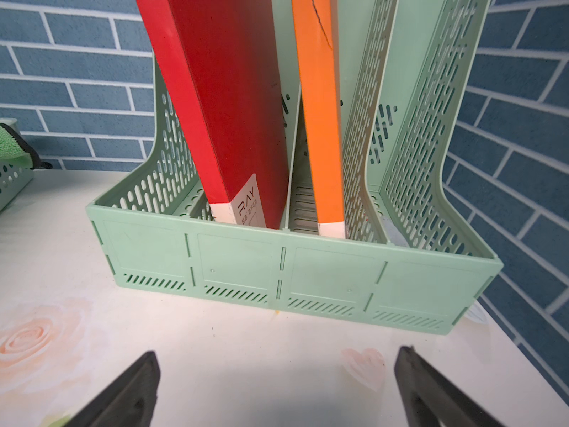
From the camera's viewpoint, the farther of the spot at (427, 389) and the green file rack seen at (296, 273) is the green file rack seen at (296, 273).
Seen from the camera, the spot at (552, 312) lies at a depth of 10 inches.
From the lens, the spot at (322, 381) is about 7 inches away.
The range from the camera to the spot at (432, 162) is 11 inches.
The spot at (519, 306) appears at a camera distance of 11 inches.
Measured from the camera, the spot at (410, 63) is 14 inches away.
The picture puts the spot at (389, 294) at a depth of 8 inches.
